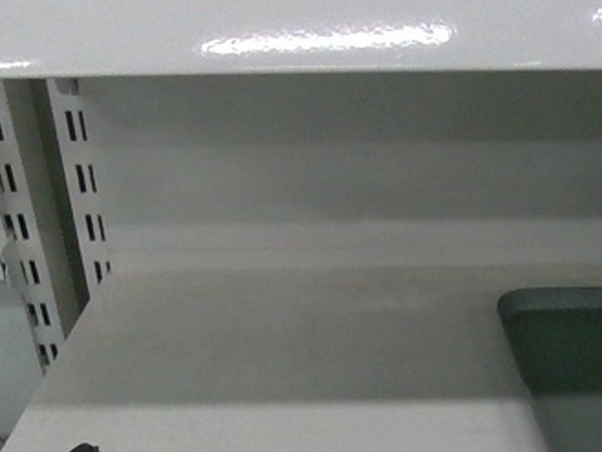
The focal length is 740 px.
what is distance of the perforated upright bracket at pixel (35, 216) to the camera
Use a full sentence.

The perforated upright bracket at pixel (35, 216) is at a depth of 0.687 meters.

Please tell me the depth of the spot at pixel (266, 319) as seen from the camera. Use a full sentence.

The spot at pixel (266, 319) has a depth from the camera of 0.614 meters.

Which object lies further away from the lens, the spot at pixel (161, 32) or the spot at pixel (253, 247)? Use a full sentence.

Of the spot at pixel (161, 32) and the spot at pixel (253, 247), the more remote from the camera is the spot at pixel (253, 247).

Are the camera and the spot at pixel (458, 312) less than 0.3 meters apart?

No

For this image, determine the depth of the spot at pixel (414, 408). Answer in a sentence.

The distance from the camera to the spot at pixel (414, 408) comes out to 0.496 meters.

